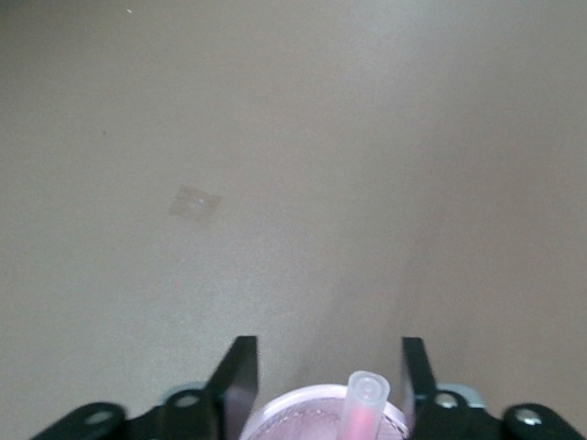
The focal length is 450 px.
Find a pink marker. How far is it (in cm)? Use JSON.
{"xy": [367, 394], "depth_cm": 14.9}
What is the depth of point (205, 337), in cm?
26.3
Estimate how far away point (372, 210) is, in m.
0.322
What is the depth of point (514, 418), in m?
0.105
